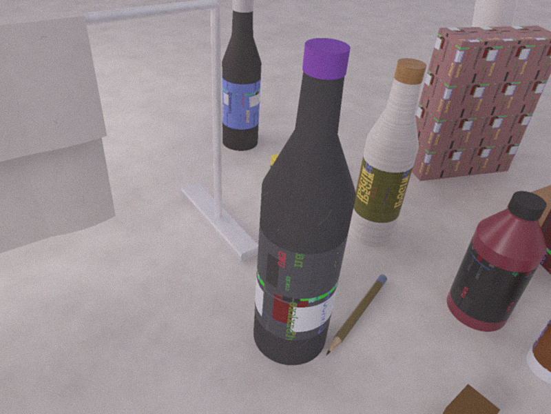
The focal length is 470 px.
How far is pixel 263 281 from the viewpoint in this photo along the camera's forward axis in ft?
1.356

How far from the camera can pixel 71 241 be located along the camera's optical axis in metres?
0.580

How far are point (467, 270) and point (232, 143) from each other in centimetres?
42.1

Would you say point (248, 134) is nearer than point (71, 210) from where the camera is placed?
No

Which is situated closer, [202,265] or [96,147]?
[96,147]

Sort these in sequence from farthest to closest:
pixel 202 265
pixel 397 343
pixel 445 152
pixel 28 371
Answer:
pixel 445 152
pixel 202 265
pixel 397 343
pixel 28 371

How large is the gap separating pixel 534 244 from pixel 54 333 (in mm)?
477

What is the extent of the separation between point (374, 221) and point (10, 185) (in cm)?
39.9

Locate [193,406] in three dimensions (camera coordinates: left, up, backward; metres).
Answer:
(0.074, -0.179, -0.422)

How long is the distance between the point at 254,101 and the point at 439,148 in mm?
288

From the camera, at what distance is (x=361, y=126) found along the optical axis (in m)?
0.868

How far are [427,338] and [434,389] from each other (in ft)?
0.196

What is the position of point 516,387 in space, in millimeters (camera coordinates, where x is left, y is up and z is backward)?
(-235, -176, -459)

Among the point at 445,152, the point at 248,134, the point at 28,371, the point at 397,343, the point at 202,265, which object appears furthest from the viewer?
the point at 248,134

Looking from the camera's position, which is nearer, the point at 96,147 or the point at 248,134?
the point at 96,147

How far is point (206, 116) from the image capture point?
860mm

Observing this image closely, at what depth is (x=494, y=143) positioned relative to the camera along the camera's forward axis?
729 mm

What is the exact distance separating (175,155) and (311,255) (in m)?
0.438

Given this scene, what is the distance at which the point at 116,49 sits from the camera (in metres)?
1.092

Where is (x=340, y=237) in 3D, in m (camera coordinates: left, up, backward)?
(-0.052, -0.024, -0.374)

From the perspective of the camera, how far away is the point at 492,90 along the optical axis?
26.14 inches

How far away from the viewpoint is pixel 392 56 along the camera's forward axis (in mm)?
1176

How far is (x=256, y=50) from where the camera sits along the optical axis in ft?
2.278
